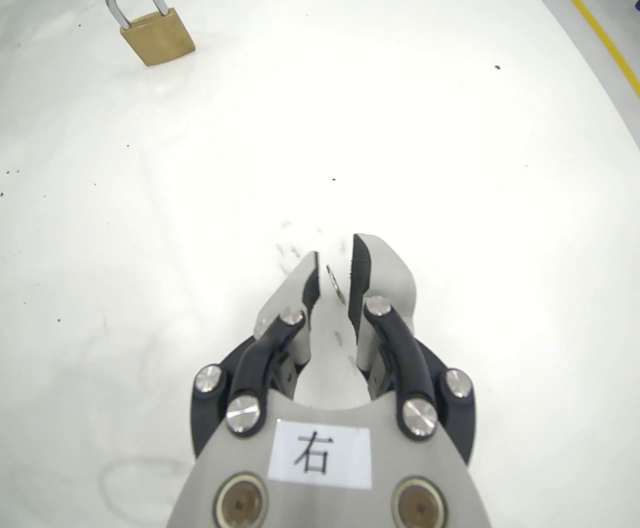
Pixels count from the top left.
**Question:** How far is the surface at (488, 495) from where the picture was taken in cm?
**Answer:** About 12.6cm from the camera.

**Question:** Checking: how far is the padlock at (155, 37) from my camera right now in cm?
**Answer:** Depth: 16.4cm.

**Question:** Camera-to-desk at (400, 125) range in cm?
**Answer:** 16.5cm from the camera.

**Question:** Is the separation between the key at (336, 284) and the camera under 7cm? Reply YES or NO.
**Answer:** NO.

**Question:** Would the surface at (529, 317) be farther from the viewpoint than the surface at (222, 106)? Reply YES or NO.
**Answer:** NO.

